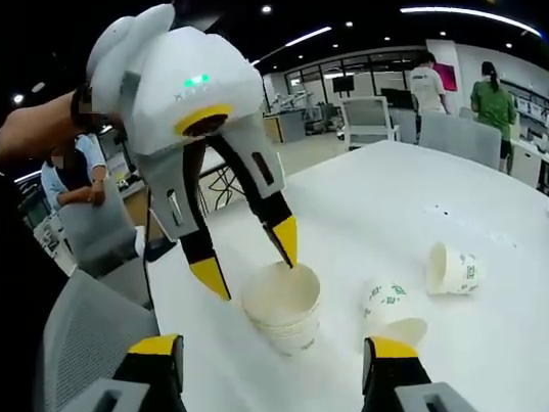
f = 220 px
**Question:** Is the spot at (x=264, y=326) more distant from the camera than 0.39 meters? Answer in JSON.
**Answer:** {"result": false}

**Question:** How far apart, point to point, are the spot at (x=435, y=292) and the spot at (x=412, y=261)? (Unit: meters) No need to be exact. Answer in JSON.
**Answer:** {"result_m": 0.08}

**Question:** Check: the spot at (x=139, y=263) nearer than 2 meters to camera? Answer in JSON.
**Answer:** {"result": true}

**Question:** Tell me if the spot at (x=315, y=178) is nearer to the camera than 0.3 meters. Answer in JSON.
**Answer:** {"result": false}

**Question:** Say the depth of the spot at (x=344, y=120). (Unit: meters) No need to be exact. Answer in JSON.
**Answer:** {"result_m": 1.86}

